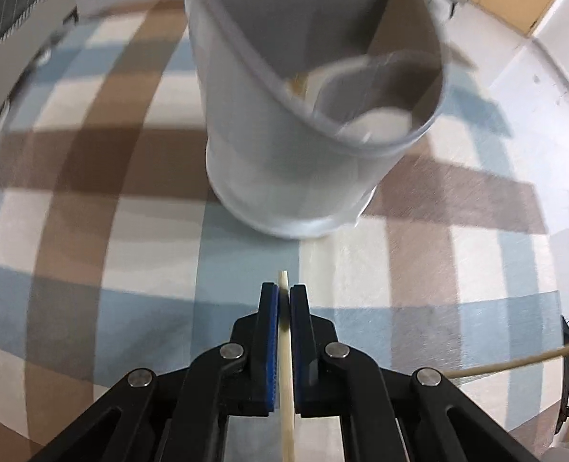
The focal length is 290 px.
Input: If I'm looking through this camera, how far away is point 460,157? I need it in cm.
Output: 24.6 cm
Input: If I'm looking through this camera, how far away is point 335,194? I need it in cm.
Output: 13.3 cm
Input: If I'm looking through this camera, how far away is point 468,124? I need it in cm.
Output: 26.9 cm
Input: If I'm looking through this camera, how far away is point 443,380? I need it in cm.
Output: 6.3 cm
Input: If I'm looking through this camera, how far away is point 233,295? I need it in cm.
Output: 17.4 cm
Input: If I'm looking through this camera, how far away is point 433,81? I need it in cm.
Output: 11.1 cm
